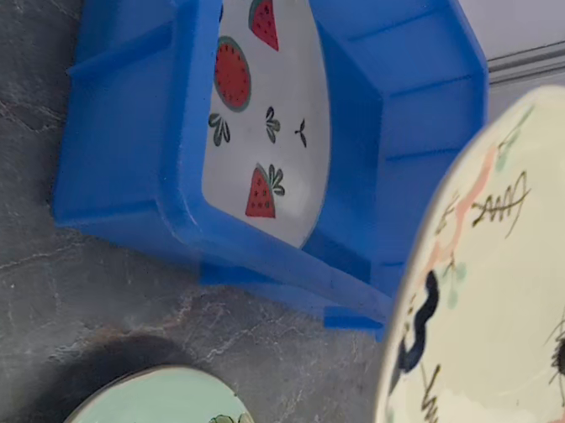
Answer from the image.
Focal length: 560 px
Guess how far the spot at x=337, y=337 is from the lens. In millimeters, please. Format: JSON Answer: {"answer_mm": 485}
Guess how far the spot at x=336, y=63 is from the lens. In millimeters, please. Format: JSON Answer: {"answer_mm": 503}
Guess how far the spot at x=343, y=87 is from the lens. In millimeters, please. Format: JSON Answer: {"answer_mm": 512}
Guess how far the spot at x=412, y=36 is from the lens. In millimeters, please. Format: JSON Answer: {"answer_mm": 495}
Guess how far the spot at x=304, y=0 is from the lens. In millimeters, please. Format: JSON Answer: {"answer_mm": 421}
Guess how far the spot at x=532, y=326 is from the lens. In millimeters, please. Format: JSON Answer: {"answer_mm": 262}
